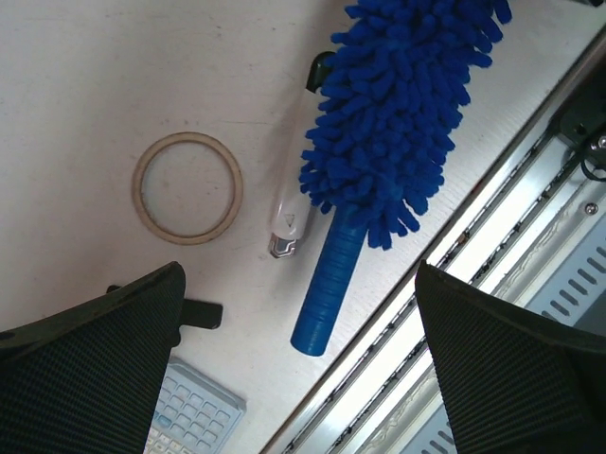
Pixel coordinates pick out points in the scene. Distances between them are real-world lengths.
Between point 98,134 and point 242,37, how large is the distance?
5.75 inches

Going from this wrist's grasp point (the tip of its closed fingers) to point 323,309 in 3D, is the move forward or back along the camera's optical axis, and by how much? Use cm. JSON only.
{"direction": "forward", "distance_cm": 7.8}

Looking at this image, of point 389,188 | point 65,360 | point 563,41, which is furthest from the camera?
point 563,41

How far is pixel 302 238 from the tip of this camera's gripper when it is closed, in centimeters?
16.0

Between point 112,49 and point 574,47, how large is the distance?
372 mm

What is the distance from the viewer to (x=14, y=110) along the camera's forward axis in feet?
1.033

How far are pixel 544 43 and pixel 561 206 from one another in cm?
13.0

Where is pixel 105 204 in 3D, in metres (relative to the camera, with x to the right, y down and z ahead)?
(-0.169, -0.019, 0.316)

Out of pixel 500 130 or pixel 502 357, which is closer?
pixel 502 357

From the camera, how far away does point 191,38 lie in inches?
11.92

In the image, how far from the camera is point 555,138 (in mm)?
292

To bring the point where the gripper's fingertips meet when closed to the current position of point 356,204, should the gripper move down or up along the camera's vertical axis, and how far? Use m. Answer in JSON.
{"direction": "up", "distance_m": 0.031}

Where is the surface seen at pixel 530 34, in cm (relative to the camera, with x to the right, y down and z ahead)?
(17.9, -15.1, 28.9)

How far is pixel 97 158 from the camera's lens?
1.030 ft

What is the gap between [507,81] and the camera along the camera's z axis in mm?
292

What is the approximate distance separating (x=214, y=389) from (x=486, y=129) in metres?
0.310

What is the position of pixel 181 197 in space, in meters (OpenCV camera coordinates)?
(-0.102, -0.025, 0.312)

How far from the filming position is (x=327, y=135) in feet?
0.708

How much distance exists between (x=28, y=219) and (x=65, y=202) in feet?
0.123

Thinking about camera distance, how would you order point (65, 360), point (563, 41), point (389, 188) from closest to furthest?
point (65, 360) < point (389, 188) < point (563, 41)

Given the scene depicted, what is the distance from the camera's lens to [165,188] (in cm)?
31.2

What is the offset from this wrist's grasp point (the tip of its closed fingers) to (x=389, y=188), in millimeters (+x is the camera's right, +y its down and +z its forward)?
(50, -39, 58)

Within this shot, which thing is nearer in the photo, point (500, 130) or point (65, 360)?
point (65, 360)

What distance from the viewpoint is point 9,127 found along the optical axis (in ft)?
1.037

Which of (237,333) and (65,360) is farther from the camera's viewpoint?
(237,333)

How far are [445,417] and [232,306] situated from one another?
203 mm

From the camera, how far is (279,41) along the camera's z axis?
29.9 centimetres
